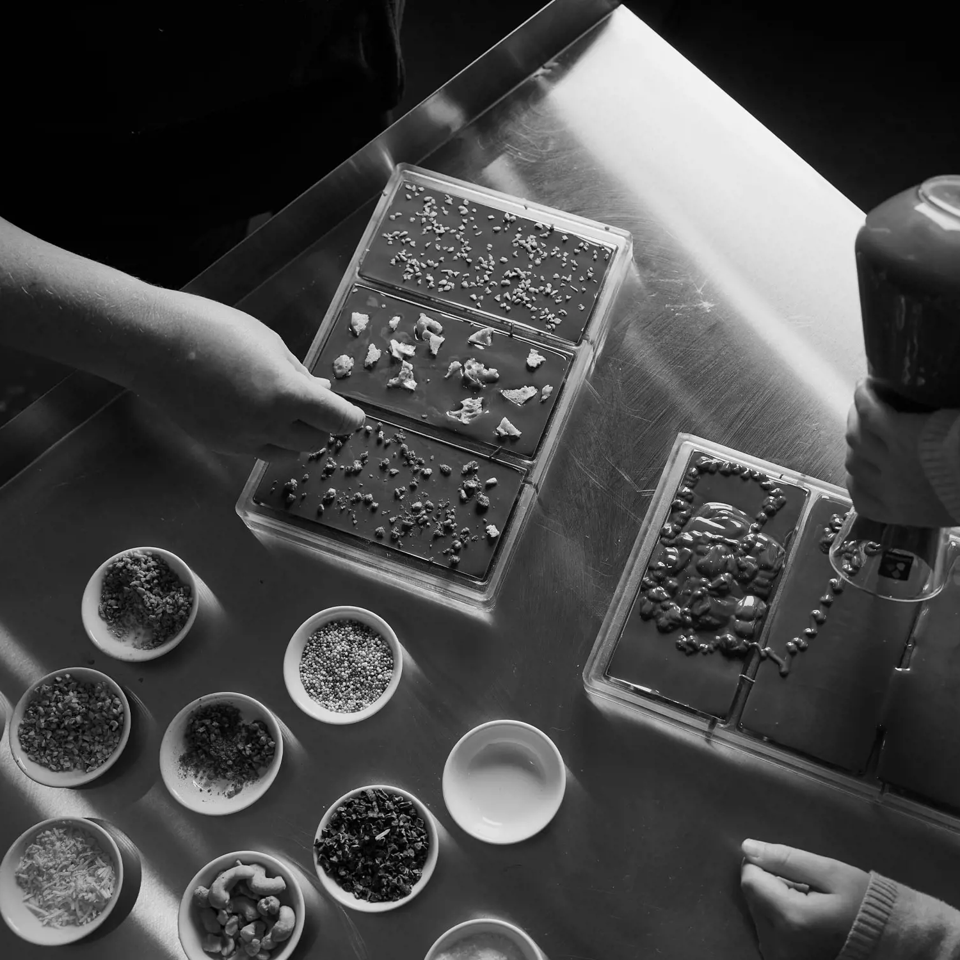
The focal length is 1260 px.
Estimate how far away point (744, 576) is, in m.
0.762
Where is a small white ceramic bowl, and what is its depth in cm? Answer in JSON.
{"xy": [425, 866], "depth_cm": 71.5}
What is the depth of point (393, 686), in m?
0.743
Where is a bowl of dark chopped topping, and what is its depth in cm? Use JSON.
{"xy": [376, 848], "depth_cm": 71.7}
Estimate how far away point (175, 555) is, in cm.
76.5
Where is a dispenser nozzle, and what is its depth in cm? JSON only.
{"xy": [891, 559], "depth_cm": 74.2}
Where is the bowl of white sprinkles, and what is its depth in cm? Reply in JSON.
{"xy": [59, 881], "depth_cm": 71.4}
